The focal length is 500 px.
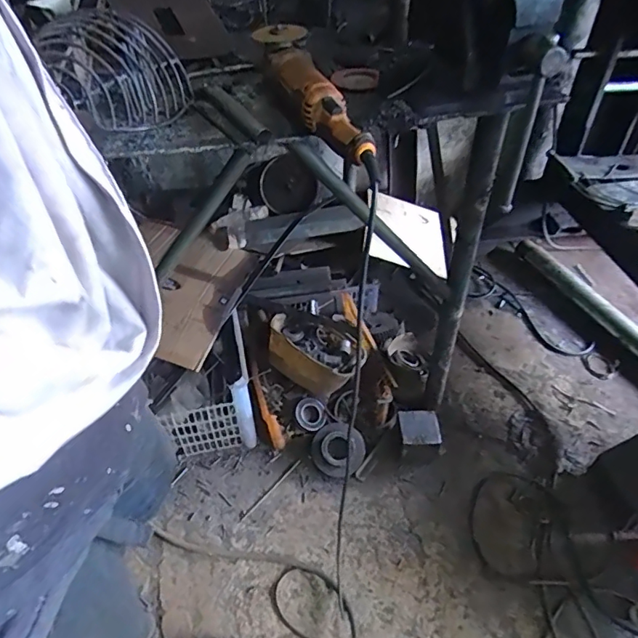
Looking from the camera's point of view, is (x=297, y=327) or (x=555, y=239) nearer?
(x=297, y=327)

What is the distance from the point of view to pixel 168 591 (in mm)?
1102

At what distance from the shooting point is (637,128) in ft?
5.74

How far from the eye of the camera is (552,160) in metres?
1.77

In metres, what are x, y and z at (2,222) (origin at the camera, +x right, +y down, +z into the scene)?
(-0.119, -0.036, 0.186)

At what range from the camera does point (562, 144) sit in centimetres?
179.4

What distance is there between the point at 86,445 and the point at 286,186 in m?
1.42

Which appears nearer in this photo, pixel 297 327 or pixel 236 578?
pixel 236 578

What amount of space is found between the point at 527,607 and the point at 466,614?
0.436 ft

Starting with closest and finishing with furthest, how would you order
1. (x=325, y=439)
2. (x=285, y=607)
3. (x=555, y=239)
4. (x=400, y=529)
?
(x=285, y=607), (x=400, y=529), (x=325, y=439), (x=555, y=239)

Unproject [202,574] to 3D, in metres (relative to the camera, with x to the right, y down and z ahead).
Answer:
(-0.266, 0.583, 1.127)

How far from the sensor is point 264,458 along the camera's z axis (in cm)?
133.9

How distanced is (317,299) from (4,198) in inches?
52.49

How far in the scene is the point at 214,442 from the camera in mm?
1314

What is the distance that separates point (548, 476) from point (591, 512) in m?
0.12

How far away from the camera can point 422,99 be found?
848 millimetres

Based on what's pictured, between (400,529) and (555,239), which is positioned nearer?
(400,529)

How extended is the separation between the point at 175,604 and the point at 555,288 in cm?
150.2

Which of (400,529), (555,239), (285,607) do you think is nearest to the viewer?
(285,607)

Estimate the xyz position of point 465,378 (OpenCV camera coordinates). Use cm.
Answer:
(44.9, 18.5, 154.9)

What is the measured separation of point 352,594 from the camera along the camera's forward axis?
43.16 inches

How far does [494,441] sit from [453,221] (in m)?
0.65

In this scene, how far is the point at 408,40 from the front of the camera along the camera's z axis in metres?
0.93
